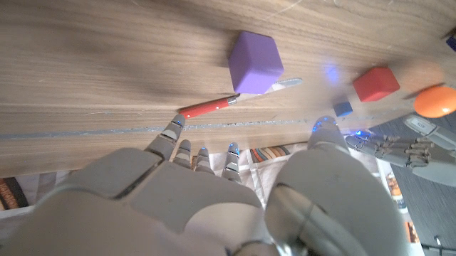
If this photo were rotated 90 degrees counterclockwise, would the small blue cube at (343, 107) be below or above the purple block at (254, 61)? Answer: Above.
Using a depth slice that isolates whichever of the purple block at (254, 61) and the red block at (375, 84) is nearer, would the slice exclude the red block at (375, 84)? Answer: Yes.
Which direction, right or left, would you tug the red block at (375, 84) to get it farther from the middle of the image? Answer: Right.
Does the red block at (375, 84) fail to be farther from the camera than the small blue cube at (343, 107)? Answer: Yes.
